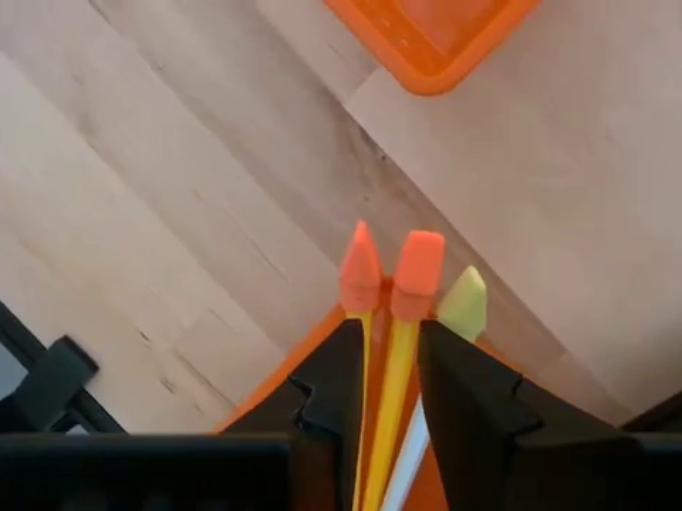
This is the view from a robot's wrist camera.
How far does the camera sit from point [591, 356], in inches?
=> 6.8
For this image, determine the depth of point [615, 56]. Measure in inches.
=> 5.8
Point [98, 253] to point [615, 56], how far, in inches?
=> 8.9
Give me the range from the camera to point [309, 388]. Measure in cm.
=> 7.0
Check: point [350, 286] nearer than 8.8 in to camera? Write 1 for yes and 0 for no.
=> 1
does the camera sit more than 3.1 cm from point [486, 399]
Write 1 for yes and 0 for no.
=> 1
